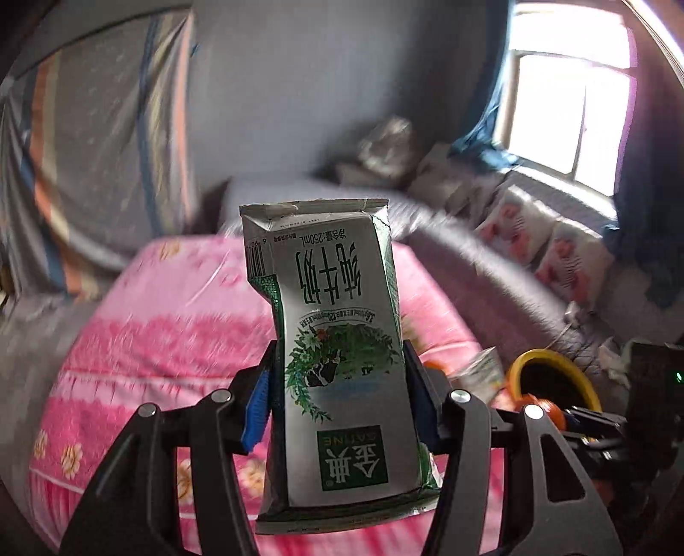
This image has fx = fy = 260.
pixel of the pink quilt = (171, 342)
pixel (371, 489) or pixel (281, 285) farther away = pixel (281, 285)
